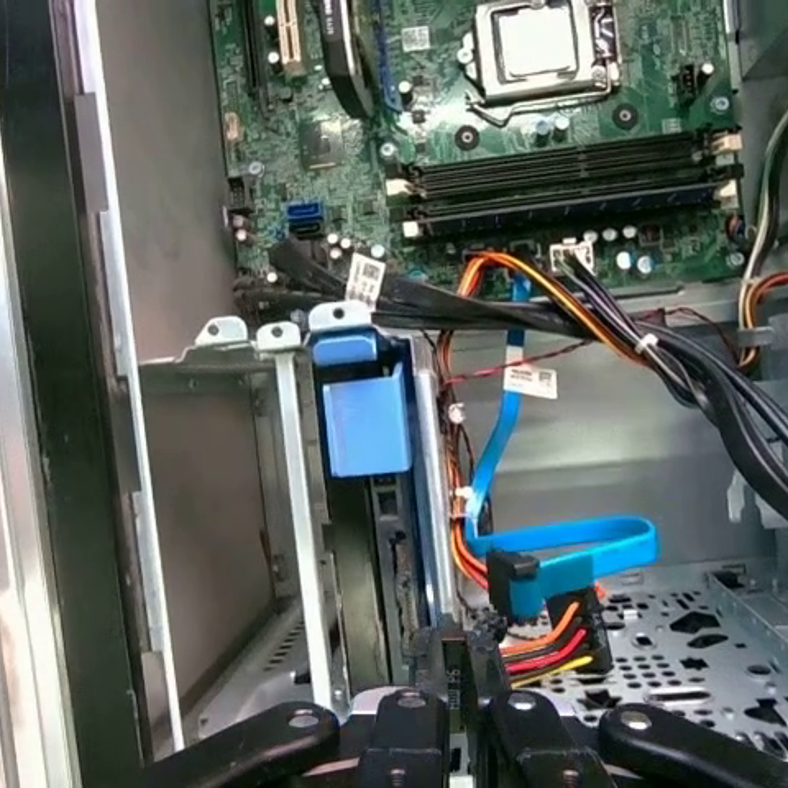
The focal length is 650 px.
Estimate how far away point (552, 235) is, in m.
0.304
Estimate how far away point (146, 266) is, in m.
0.238
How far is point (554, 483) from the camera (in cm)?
33.3
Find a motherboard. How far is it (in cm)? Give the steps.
Pixel: (417, 135)
Opposite edges: (225, 143), (739, 143)
Size in the image = 739 - 225 = 514 px
True size ~ 23.9 cm
Distance = focal length * true size / size in the image = 650 * 23.9 / 514 = 30.2 cm
